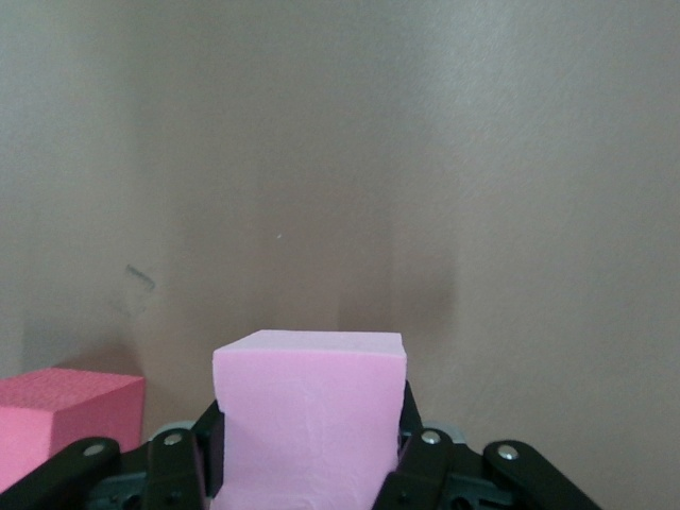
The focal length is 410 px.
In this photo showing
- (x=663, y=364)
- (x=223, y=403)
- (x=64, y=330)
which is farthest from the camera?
(x=64, y=330)

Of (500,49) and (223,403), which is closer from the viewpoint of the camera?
(223,403)

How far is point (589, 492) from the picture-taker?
0.187 m

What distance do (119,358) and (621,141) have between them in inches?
10.90

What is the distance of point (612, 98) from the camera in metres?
0.195

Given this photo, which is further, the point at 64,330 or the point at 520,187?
the point at 64,330

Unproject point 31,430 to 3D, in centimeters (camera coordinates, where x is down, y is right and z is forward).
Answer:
(6.8, -12.3, 16.1)

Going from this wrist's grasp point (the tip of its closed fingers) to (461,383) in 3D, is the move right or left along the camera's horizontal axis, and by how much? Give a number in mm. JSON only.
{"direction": "right", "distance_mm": 67}

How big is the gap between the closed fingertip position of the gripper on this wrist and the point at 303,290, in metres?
0.066

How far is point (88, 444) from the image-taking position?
10.7cm

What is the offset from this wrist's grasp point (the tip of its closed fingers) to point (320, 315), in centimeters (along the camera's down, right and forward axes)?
(-3.4, -0.1, 4.4)

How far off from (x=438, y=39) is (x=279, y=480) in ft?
0.684

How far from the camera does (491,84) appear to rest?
203mm

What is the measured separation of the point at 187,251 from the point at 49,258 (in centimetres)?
8.3

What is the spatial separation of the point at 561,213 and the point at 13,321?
0.977 ft

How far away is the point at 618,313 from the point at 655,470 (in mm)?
71

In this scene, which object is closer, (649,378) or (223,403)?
(223,403)

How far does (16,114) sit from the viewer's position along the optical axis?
0.236m

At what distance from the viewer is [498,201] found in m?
0.200

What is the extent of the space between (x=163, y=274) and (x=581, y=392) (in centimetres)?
21.7

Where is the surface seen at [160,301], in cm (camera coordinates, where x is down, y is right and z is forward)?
(2.2, -9.8, 22.0)

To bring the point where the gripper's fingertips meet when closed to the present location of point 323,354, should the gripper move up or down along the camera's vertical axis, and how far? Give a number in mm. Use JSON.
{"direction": "up", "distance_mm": 34}

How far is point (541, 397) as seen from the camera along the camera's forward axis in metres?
0.192

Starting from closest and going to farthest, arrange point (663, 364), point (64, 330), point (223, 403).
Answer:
1. point (223, 403)
2. point (663, 364)
3. point (64, 330)

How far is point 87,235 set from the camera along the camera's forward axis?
0.745 ft

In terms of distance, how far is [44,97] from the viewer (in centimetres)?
23.5

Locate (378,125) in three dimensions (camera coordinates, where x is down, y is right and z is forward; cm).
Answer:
(-6.8, 1.8, 20.9)
